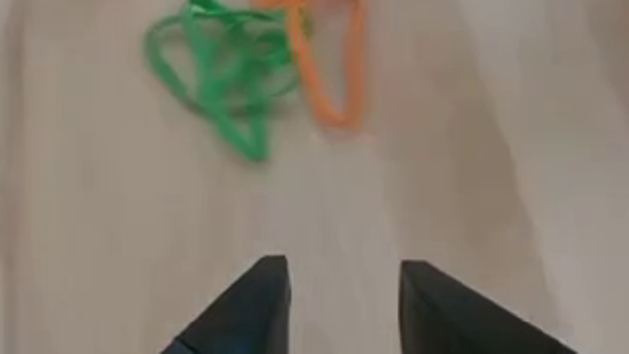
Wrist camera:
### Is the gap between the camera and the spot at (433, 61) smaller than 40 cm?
yes

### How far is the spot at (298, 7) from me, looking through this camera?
Relative to the camera, the spot at (298, 7) sits at a depth of 25.7 cm.

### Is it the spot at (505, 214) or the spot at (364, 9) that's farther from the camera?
Between the spot at (505, 214) and the spot at (364, 9), the object deeper in the scene is the spot at (364, 9).

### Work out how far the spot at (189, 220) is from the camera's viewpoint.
In camera coordinates, the spot at (189, 220) has a depth of 23.9 cm.

